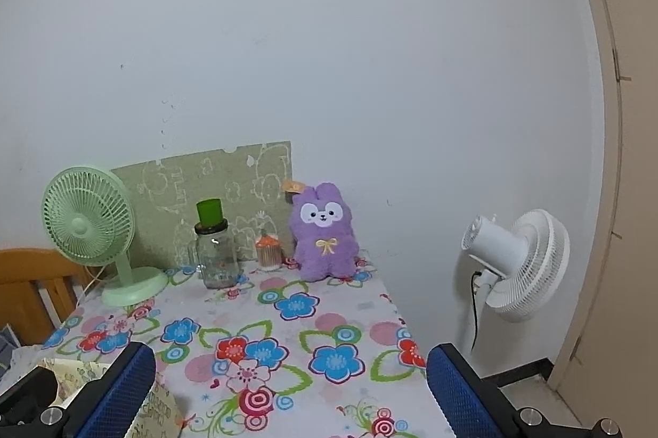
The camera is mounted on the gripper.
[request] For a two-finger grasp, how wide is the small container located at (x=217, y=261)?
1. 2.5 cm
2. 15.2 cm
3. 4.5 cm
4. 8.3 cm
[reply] 4. 8.3 cm
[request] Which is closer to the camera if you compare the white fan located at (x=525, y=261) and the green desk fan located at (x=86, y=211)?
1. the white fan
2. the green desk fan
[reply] 2. the green desk fan
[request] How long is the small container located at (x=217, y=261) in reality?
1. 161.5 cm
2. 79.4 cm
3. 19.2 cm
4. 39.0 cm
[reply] 3. 19.2 cm
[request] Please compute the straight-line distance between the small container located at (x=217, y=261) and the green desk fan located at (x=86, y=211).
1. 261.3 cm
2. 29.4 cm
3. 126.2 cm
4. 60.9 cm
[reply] 2. 29.4 cm
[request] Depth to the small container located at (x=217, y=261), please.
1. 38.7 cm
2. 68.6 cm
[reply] 2. 68.6 cm
